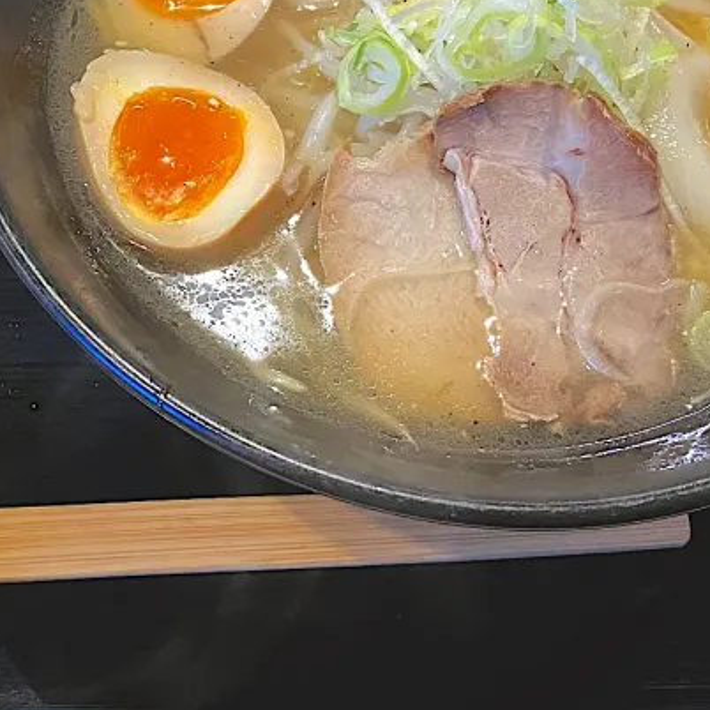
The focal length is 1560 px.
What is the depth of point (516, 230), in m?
0.336
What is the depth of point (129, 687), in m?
0.317
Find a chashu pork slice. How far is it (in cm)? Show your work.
Location: (562, 248)
Opposite edges: (516, 85), (608, 410)
Apparent size = sqrt((608 - 516)^2 + (410 - 85)^2) = 338 px
Actual size: about 7.2 cm
Depth = focal length * actual size / apparent size = 1560 * 7.2 / 338 = 33.2 cm
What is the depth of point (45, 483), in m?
0.341
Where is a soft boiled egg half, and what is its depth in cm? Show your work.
Location: (173, 147)
Opposite edges: (82, 76), (253, 205)
Apparent size = sqrt((253 - 82)^2 + (205 - 76)^2) = 214 px
Actual size: about 4.8 cm
Depth = focal length * actual size / apparent size = 1560 * 4.8 / 214 = 35.0 cm
